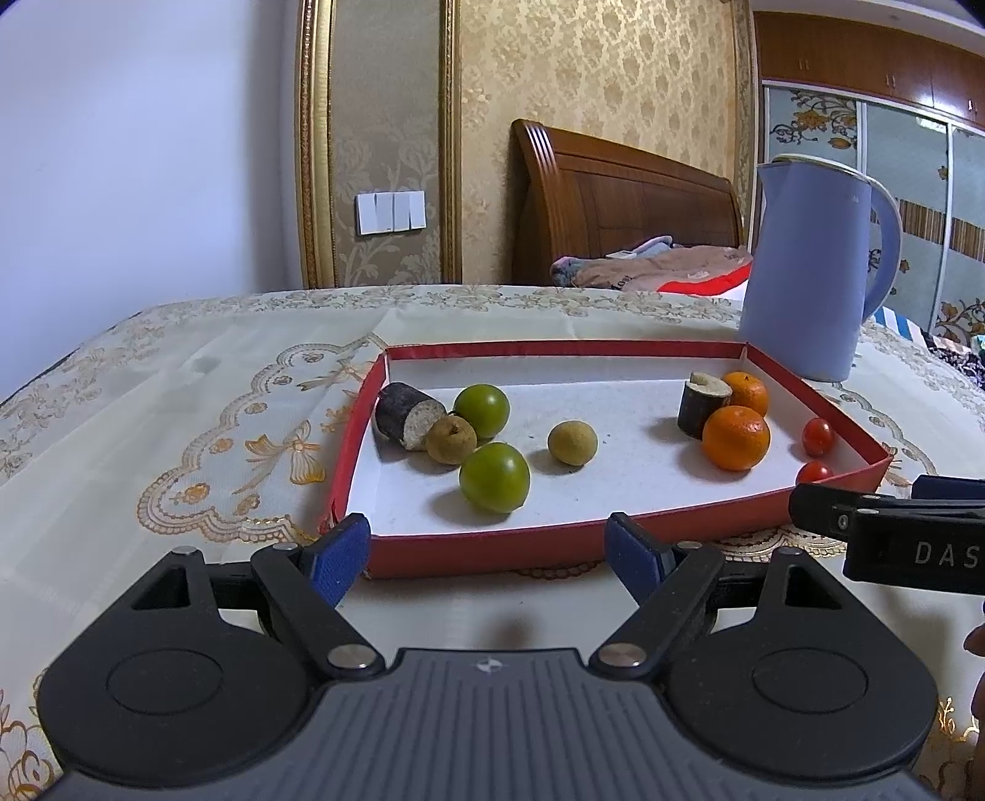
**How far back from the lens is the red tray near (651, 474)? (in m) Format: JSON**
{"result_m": 0.257}

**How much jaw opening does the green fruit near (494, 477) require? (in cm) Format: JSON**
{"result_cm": 3.4}

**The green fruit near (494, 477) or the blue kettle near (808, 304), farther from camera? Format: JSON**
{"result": "blue kettle"}

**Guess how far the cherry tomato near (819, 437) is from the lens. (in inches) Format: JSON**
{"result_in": 10.2}

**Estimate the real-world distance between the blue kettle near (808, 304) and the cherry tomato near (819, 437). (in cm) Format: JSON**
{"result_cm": 19.8}

